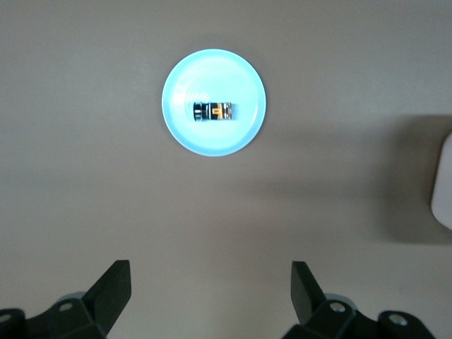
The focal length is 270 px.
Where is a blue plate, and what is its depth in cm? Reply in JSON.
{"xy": [212, 75], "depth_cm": 48.6}
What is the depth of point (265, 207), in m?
0.54
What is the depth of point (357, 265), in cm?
56.7
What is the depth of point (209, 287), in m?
0.58
